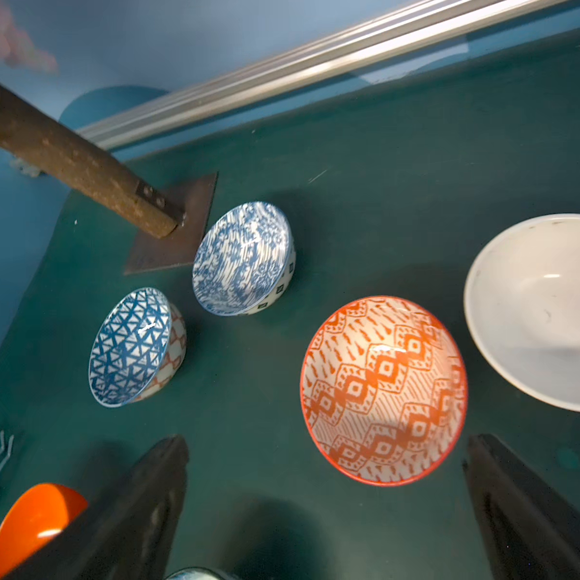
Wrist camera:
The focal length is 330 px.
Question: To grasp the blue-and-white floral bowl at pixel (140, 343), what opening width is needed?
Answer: 4.7 inches.

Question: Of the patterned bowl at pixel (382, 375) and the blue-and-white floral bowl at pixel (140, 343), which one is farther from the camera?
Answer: The blue-and-white floral bowl.

